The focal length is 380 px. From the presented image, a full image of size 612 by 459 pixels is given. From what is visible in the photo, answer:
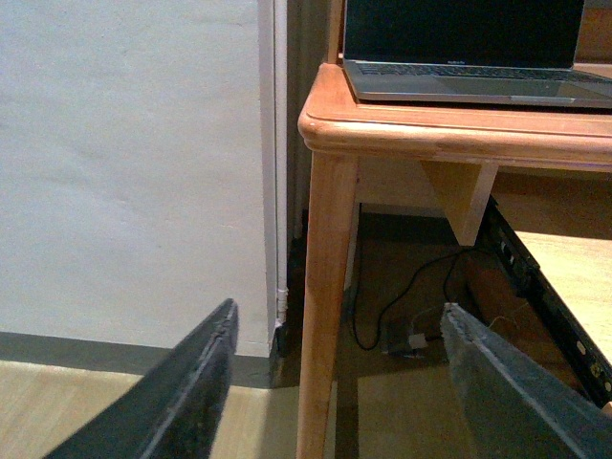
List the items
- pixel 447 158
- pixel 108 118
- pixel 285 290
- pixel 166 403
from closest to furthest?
pixel 166 403, pixel 447 158, pixel 108 118, pixel 285 290

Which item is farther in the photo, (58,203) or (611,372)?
(58,203)

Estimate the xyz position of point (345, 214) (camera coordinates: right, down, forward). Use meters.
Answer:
(0.035, -0.018, 0.339)

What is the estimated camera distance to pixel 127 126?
60.5 centimetres

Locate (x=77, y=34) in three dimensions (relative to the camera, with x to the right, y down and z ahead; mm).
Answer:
(-324, -284, 538)

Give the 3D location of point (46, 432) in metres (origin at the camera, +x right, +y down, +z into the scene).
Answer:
(-0.571, 0.436, 0.834)

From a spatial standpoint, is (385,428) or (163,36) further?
(385,428)

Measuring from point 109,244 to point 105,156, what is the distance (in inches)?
7.33

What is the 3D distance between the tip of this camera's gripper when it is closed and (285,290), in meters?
0.852

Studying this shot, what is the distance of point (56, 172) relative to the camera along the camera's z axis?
657 millimetres

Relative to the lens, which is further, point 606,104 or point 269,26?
point 269,26

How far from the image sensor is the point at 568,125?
285 mm

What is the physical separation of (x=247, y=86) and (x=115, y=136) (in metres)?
0.235

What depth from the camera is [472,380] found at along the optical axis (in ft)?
0.281

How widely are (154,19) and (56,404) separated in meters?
0.873

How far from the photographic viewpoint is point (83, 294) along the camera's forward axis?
0.816m

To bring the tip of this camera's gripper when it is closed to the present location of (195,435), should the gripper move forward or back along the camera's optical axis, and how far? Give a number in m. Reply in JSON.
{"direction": "back", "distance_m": 0.025}

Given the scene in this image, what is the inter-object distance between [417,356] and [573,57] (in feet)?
2.726

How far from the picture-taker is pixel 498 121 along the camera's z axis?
28.9cm

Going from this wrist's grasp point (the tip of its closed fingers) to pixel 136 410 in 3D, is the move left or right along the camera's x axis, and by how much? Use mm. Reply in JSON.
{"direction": "left", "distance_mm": 37}

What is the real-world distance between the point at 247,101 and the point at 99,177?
29.7 cm

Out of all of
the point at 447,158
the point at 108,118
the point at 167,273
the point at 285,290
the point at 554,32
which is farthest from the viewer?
the point at 285,290

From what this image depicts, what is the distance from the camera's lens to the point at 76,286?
80.4 centimetres

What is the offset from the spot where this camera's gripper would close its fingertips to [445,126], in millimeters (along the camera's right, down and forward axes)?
(93, -100, 176)

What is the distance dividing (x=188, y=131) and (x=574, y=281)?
1.786ft

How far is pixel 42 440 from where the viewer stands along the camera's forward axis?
0.822m

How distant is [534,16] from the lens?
493 mm
